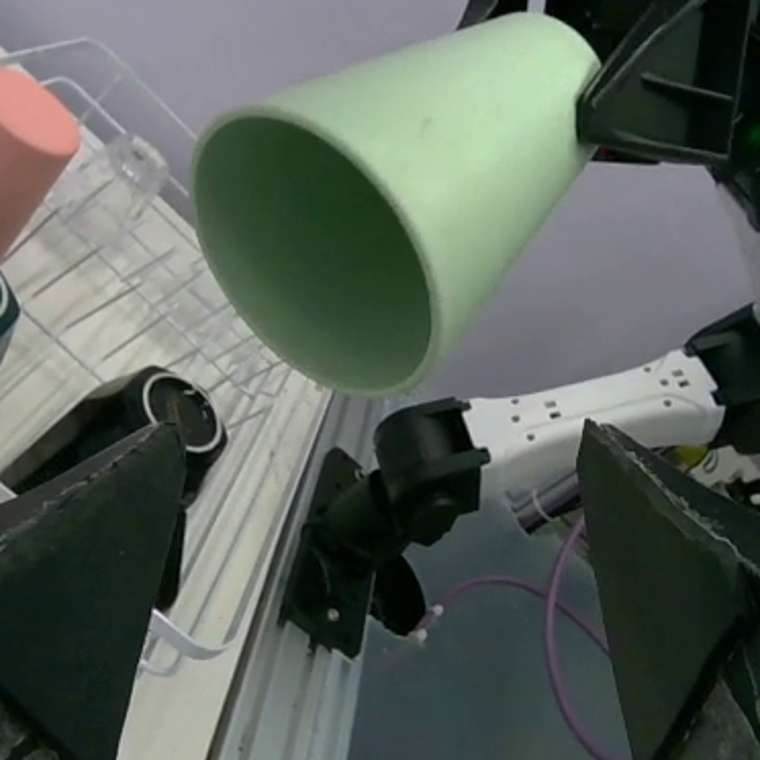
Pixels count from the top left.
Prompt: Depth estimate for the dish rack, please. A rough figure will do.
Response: It's 65 centimeters away.

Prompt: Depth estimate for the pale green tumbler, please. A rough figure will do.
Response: It's 26 centimeters away.

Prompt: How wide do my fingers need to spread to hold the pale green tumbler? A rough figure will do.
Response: Approximately 8 centimeters.

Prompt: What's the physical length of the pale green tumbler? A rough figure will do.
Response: Looks like 12 centimeters.

